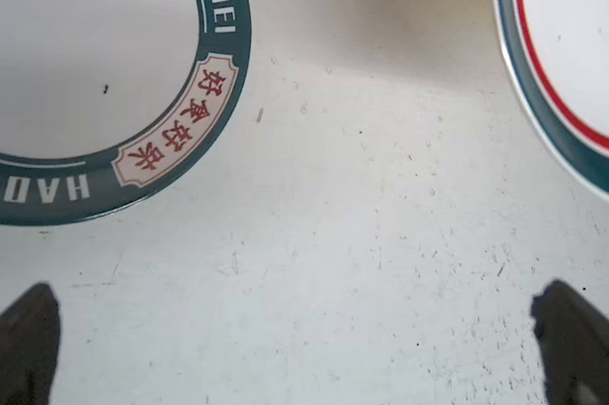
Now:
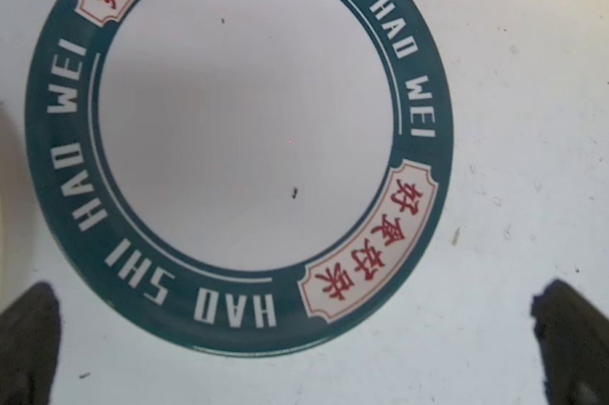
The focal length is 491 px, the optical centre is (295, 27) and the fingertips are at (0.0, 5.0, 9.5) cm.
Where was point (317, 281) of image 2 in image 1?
[130, 159]
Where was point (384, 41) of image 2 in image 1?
out of view
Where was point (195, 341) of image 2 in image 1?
[6, 218]
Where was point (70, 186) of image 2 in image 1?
out of view
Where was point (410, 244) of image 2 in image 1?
[214, 119]
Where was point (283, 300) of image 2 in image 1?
[96, 176]
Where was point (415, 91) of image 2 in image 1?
out of view
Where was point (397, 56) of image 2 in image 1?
out of view
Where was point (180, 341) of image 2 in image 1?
out of view
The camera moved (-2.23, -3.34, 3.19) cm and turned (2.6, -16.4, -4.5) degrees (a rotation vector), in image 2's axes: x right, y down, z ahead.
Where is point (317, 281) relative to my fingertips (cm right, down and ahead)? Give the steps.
Match in image 1: (130, 159)
Lens distortion: small
Corrected for the turn = (130, 159) rotated by (-2.6, 16.4, 4.5) degrees = (265, 168)
Parallax in y = 168 − 281 = -113 px
Pixels from centre = 168 − 27 = 141 px
Depth = (focal length × move down − pixels from centre × move ahead) ÷ parallax = (491 × (-3.34) − 141 × 3.19) ÷ (-113) = (-1639.94 − 449.79) ÷ (-113) = -2089.73 ÷ (-113) = 18.5 cm
Right of the camera ≈ 0.8 cm
Down from the camera ≈ 9.0 cm
Offset = (right, down, depth) − fingertips = (0.8, 9.0, 18.5) − (0.0, 5.0, 9.5) = (0.8, 4.0, 9.0) cm
Between the fingers? no
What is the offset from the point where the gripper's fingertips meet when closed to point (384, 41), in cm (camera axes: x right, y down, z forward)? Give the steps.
Match in image 1: out of view, so can't triangulate
Depth by eye ≈ 24.7 cm
Right of the camera = (x − centre x) × depth ÷ focal length = (384 − 295) × 24.7 ÷ 491 = 4.5 cm
Down from the camera = (y − centre y) × depth ÷ focal length = (41 − 27) × 24.7 ÷ 491 = 0.7 cm
Offset = (right, down, depth) − fingertips = (4.5, 0.7, 24.7) − (0.0, 5.0, 9.5) = (4.5, -4.3, 15.2) cm
Between the fingers? no
